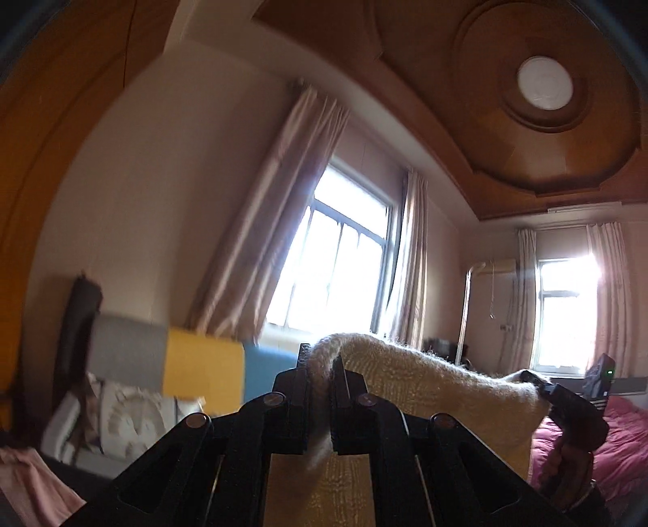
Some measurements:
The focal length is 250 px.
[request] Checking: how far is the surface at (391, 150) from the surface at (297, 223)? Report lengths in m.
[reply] 1.51
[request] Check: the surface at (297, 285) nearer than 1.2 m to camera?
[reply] No
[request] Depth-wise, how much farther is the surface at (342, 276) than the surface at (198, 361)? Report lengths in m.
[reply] 0.98
